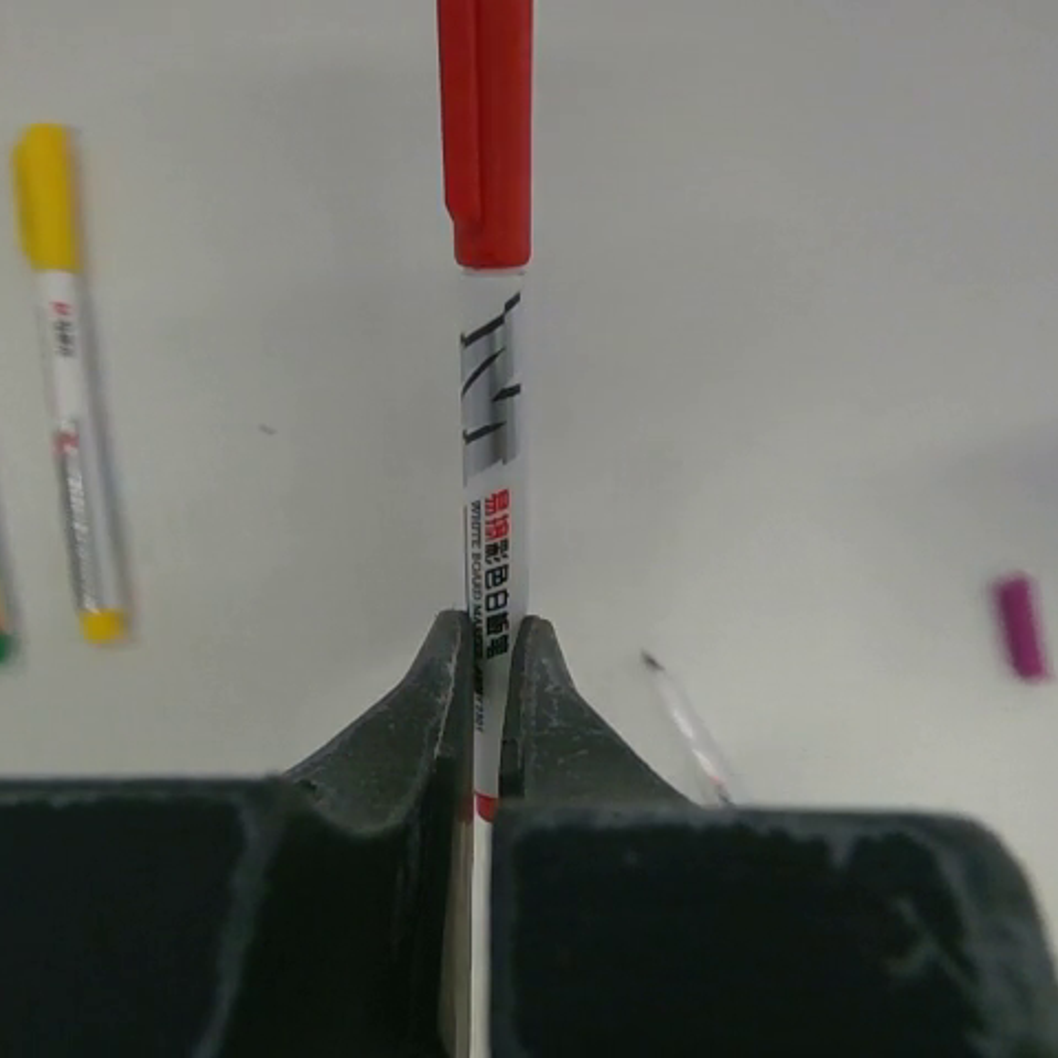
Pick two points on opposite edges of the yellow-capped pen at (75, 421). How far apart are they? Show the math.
Real size ≈ 14.1 cm
Opposite edges: (38, 127), (103, 643)
Size in the image = sqrt((103 - 38)^2 + (643 - 127)^2) = 520 px
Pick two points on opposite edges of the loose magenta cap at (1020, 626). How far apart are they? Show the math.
Real size ≈ 4.1 cm
Opposite edges: (1011, 577), (1030, 678)
Size in the image = sqrt((1030 - 1011)^2 + (678 - 577)^2) = 103 px
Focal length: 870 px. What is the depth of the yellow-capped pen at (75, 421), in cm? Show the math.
Distance from the camera = focal length * real size / size in the image = 870 * 14.1 / 520 = 23.6 cm
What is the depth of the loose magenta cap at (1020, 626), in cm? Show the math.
Distance from the camera = focal length * real size / size in the image = 870 * 4.1 / 103 = 34.6 cm
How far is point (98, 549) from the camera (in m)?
0.229
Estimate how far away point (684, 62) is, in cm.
32.3
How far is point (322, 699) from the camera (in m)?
0.245
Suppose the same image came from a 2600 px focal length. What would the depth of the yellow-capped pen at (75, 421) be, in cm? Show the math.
Distance from the camera = focal length * real size / size in the image = 2600 * 14.1 / 520 = 70.5 cm
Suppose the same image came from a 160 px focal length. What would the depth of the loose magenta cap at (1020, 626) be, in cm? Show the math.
Distance from the camera = focal length * real size / size in the image = 160 * 4.1 / 103 = 6.4 cm
